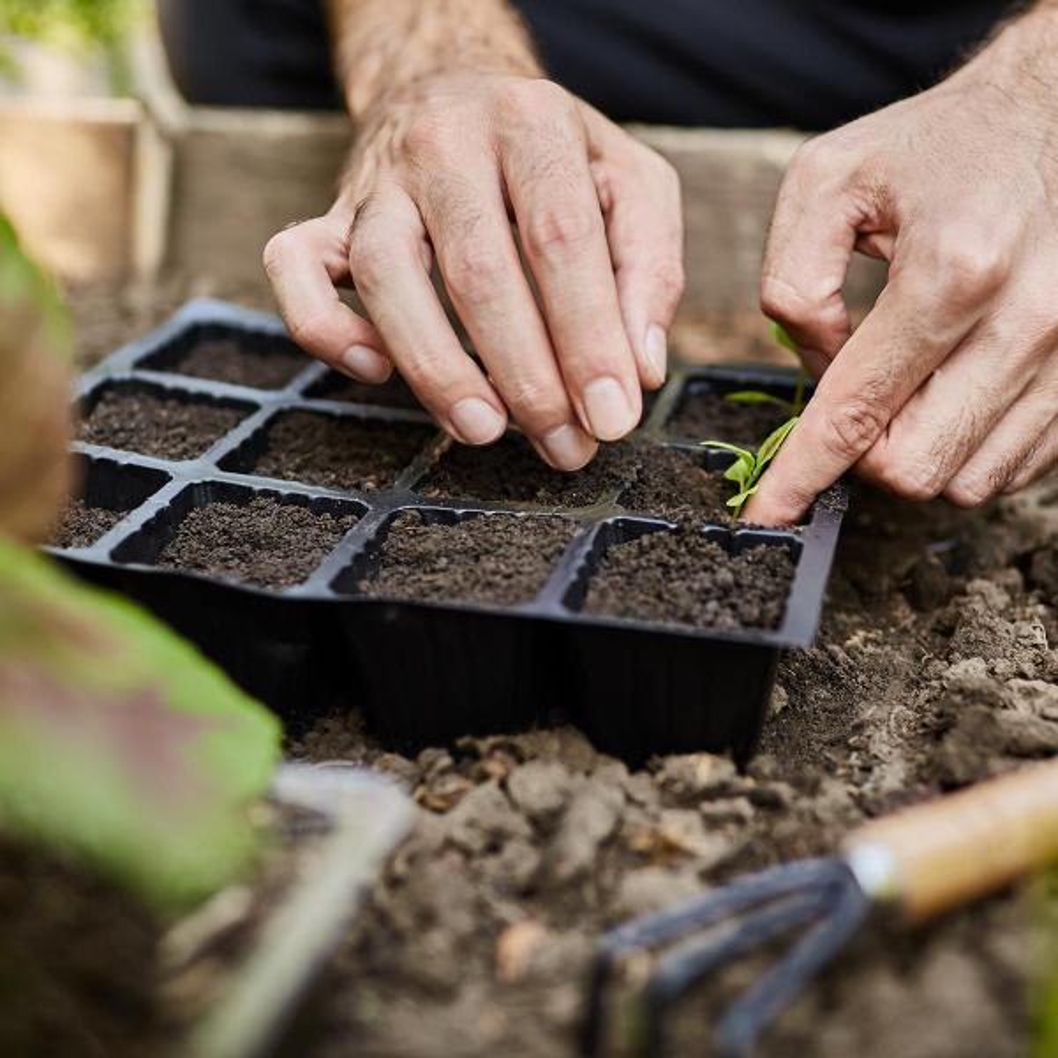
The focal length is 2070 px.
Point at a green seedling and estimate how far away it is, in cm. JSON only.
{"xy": [752, 462], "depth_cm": 45.6}
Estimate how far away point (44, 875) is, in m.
0.333
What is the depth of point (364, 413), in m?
0.500
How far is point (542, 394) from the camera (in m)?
0.430
